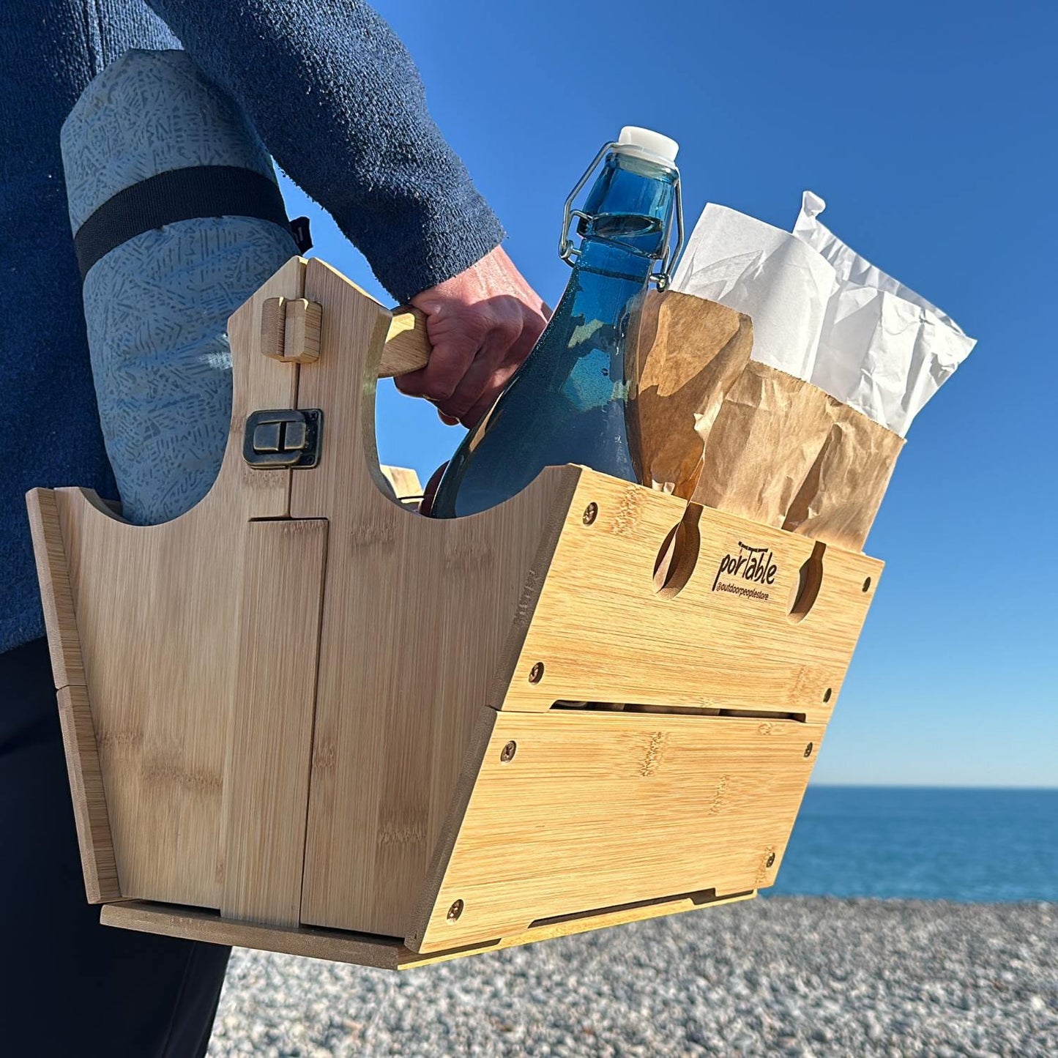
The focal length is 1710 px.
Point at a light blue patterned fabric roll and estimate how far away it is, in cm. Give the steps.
Location: (166, 276)
Endpoints: (159, 54), (169, 518)
Apparent size = √((169 − 159)² + (518 − 54)²) = 464 px
True size ≈ 26.3 cm
Depth = focal length × true size / apparent size = 1710 × 26.3 / 464 = 96.9 cm
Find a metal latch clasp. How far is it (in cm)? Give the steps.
Location: (283, 438)
Endpoints: (242, 446), (322, 430)
Apparent size = √((322 − 242)² + (446 − 430)²) = 82 px
True size ≈ 4.3 cm
Depth = focal length × true size / apparent size = 1710 × 4.3 / 82 = 89.7 cm
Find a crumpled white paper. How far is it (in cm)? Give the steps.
Location: (825, 310)
Endpoints: (694, 228), (939, 384)
Apparent size = √((939 − 694)² + (384 − 228)²) = 290 px
True size ≈ 18.8 cm
Depth = focal length × true size / apparent size = 1710 × 18.8 / 290 = 110.9 cm
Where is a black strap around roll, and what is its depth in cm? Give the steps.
Location: (183, 206)
Endpoints: (77, 228), (278, 190)
Apparent size = √((278 − 77)² + (228 − 190)²) = 205 px
True size ≈ 11.6 cm
Depth = focal length × true size / apparent size = 1710 × 11.6 / 205 = 96.8 cm
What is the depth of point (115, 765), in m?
0.98
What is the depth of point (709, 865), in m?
1.07
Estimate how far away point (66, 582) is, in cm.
100.3
